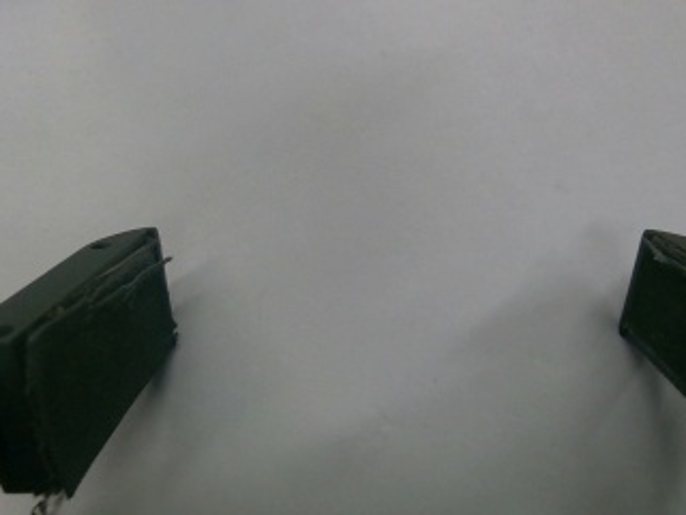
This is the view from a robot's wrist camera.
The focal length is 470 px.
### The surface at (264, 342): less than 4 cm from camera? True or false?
False

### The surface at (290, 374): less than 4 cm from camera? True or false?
False

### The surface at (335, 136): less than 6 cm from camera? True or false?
False

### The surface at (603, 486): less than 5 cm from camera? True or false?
False

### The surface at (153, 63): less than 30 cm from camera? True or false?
True

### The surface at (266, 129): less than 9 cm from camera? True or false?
False

